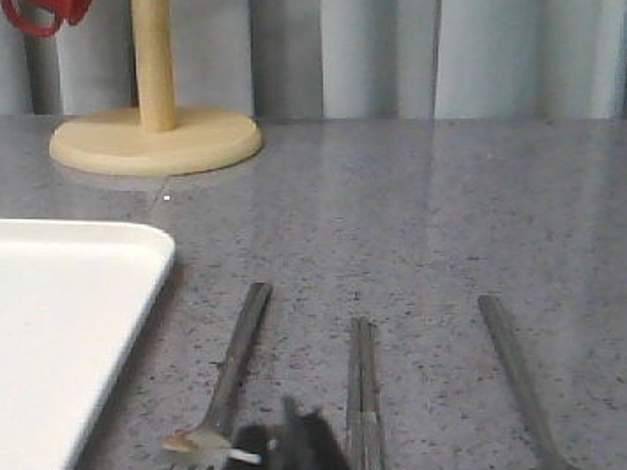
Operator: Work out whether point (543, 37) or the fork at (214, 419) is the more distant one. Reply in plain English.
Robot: Seen from the camera, of point (543, 37) and the fork at (214, 419) the further one is point (543, 37).
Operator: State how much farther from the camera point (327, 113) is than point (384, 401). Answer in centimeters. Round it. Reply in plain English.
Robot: Seen from the camera, point (327, 113) lies further off than point (384, 401) by about 38 centimetres.
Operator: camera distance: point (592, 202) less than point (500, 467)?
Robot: No.
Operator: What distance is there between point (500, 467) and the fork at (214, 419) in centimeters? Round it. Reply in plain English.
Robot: Between point (500, 467) and the fork at (214, 419), the distance is 9 centimetres.
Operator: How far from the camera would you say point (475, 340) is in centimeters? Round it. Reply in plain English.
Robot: Along the camera's viewing axis, point (475, 340) is 36 centimetres out.
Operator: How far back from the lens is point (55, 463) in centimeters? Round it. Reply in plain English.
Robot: Looking through the camera, point (55, 463) is about 25 centimetres away.
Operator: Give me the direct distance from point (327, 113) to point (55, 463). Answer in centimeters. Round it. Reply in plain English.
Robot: Measured point to point, point (327, 113) and point (55, 463) are 48 centimetres apart.
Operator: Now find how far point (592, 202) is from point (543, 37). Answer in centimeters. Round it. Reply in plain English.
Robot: The 3D distance between point (543, 37) and point (592, 202) comes to 21 centimetres.
